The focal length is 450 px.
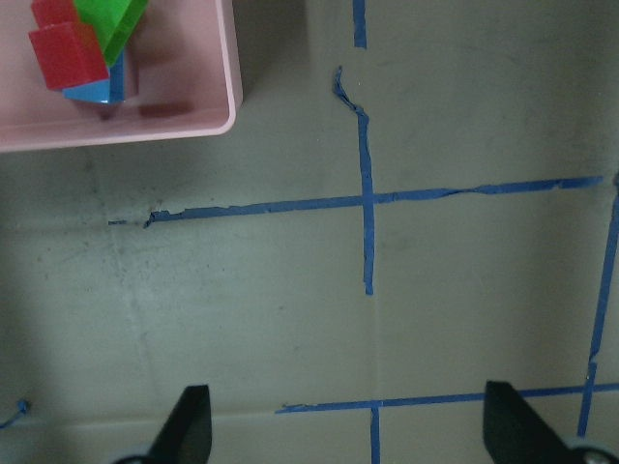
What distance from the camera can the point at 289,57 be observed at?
1.262 feet

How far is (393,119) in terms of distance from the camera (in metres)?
0.40

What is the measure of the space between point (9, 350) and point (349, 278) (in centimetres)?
37.6

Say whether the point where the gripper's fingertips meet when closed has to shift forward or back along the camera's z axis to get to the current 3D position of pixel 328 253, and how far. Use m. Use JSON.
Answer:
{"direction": "forward", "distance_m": 0.286}

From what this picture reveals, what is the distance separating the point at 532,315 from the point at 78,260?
466 mm

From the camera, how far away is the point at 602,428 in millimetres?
519

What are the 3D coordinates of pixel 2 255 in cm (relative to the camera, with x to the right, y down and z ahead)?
(-30.9, 2.4, 44.7)

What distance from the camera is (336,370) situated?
49.2 centimetres

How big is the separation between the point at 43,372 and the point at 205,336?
0.19 m

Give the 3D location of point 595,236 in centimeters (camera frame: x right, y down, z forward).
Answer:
(27.8, 0.4, 43.9)

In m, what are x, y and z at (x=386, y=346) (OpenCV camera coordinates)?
(0.080, 0.123, 0.481)

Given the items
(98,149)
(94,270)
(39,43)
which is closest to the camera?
(39,43)

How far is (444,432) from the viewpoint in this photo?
0.52m

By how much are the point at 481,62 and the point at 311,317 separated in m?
0.29

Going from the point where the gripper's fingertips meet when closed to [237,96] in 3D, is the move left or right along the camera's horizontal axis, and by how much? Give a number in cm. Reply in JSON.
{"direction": "left", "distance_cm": 6.6}

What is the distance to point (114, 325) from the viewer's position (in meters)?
0.47

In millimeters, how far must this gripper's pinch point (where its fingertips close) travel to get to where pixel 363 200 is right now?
284

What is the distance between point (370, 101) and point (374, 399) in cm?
32.2

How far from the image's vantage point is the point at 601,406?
0.51 metres

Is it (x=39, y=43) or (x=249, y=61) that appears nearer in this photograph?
(x=39, y=43)

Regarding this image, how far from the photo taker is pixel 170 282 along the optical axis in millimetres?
457

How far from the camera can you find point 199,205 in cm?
43.0

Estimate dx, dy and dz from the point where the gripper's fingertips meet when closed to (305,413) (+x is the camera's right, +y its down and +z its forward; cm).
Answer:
(-1.9, 14.8, 35.1)

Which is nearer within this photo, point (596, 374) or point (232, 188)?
point (232, 188)

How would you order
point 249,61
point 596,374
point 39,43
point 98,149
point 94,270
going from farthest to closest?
point 596,374 > point 94,270 > point 98,149 > point 249,61 > point 39,43

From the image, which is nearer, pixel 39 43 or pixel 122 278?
pixel 39 43

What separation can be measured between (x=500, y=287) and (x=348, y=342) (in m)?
0.17
